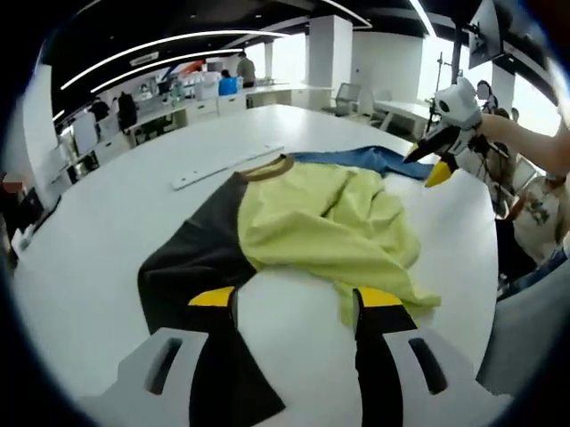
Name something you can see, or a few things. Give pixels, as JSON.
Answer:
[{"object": "round white table", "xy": [107, 231]}]

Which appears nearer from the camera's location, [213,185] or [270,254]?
[270,254]

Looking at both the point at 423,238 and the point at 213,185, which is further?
the point at 213,185

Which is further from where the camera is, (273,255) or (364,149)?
(364,149)

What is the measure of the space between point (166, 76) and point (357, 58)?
560.7cm

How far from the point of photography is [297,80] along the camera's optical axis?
165.82 inches

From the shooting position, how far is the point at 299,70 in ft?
13.191

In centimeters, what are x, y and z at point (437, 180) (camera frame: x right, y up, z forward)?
(21.7, 4.5, 22.0)

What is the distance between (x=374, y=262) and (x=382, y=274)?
16 millimetres

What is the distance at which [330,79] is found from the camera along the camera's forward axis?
3.373 metres

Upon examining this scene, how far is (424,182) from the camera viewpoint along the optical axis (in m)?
0.362

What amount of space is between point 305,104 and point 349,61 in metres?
2.184

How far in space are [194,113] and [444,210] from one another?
2.342m

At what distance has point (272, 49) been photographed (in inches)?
164.06

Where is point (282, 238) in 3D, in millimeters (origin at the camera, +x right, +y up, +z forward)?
(-12, -34, 221)

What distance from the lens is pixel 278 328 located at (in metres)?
0.154

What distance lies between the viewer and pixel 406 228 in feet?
0.794

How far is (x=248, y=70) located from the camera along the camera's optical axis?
11.449ft
